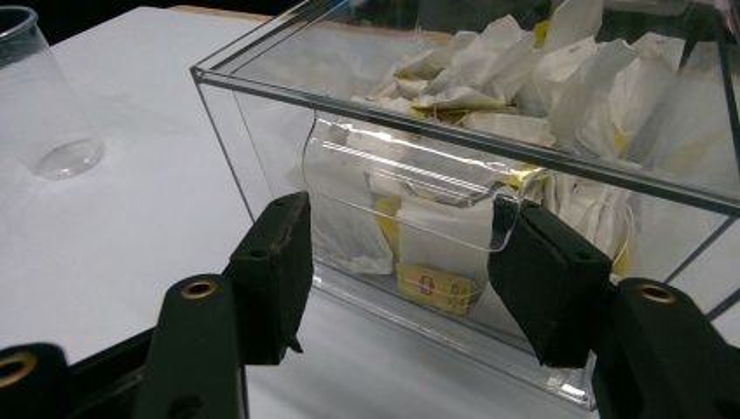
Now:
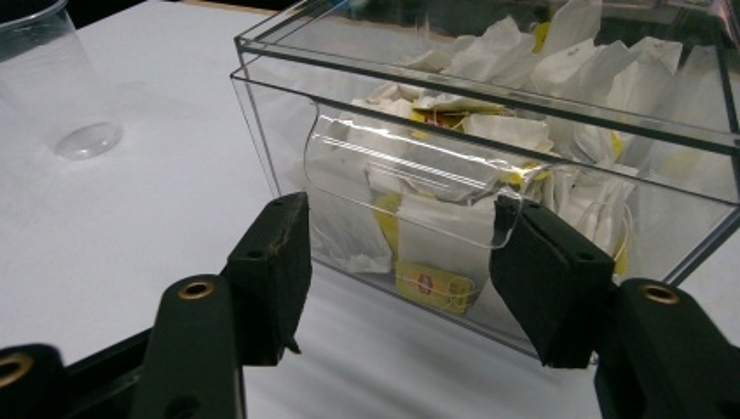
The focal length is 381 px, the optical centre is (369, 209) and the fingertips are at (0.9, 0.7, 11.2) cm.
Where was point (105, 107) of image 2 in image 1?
[86, 123]
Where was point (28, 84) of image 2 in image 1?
[2, 104]
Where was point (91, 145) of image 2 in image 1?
[72, 164]
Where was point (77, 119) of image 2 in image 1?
[56, 137]
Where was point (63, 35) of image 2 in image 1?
[37, 52]
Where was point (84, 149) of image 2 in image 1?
[65, 168]
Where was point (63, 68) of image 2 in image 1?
[38, 86]
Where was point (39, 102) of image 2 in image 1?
[14, 121]
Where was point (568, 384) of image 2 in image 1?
out of view
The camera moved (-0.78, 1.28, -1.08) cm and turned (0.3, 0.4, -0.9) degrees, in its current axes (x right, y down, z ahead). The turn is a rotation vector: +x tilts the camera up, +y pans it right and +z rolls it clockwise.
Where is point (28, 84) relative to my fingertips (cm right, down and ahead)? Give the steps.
Match in image 1: (2, 104)
Lens distortion: small
Without the rotation = (2, 104) rotated by (-0.3, -0.4, 0.9) degrees = (-1, 100)
Disparity in x = -1 - 28 = -29 px
Pixels from centre = -1 - 369 = -370 px
Depth = (focal length * move right - pixels from centre * move ahead) / disparity = (381 * (-0.78) - (-370) * (-1.08)) / (-29) = (-297.18 - 399.6) / (-29) = -696.78 / (-29) = 24.0 cm
Right of the camera ~ -21.7 cm
Down from the camera ~ -7.9 cm
From the fingertips = (right, down, depth) - fingertips = (-21.7, -7.9, 24.0) - (0.9, 0.7, 11.2) = (-22.6, -8.6, 12.8) cm
Between the fingers? no
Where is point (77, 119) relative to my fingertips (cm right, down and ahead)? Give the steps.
Match in image 1: (56, 137)
Lens distortion: small
Without the rotation = (56, 137) rotated by (-0.3, -0.4, 0.9) degrees = (53, 134)
Disparity in x = 53 - 77 = -24 px
Pixels from centre = 53 - 369 = -316 px
Depth = (focal length * move right - pixels from centre * move ahead) / disparity = (381 * (-0.78) - (-316) * (-1.08)) / (-24) = (-297.18 - 341.28) / (-24) = -638.46 / (-24) = 26.6 cm
Right of the camera ~ -20.6 cm
Down from the camera ~ -6.3 cm
From the fingertips = (right, down, depth) - fingertips = (-20.6, -6.3, 26.6) - (0.9, 0.7, 11.2) = (-21.5, -7.0, 15.4) cm
Between the fingers? no
